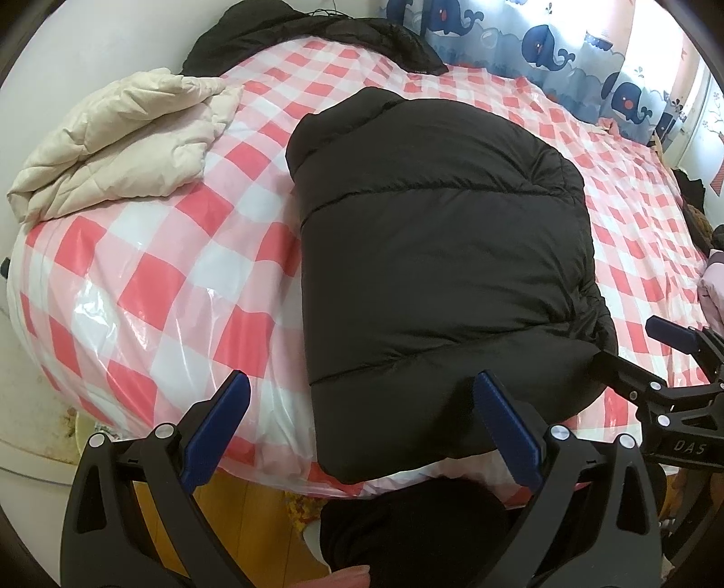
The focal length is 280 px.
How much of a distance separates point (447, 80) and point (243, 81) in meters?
0.67

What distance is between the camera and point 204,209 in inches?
11.05

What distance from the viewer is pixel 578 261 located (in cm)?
17.4

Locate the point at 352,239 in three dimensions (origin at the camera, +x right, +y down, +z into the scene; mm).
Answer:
(-5, -41, 202)

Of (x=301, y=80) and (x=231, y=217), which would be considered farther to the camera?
(x=301, y=80)

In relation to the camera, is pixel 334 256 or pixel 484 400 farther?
pixel 334 256

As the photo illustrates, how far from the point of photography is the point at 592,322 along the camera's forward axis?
16.6 centimetres

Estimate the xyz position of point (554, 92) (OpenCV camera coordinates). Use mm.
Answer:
(875, -913, 775)

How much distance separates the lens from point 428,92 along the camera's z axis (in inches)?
26.27

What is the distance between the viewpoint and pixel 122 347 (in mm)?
191

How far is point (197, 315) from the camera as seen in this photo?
0.769 ft

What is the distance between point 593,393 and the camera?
0.14 m

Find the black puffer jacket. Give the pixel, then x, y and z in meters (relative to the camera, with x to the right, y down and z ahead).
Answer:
(433, 270), at (0.047, -0.016, 0.175)

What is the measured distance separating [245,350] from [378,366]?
0.462ft

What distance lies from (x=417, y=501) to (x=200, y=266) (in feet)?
1.03

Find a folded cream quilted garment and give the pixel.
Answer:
(122, 144)

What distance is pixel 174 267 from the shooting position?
23.4 centimetres

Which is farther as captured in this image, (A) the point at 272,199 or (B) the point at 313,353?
(A) the point at 272,199

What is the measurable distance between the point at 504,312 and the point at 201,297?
0.847ft

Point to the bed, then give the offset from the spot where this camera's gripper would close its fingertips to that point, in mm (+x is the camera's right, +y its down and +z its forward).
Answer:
(149, 280), offset (-202, -49, 85)
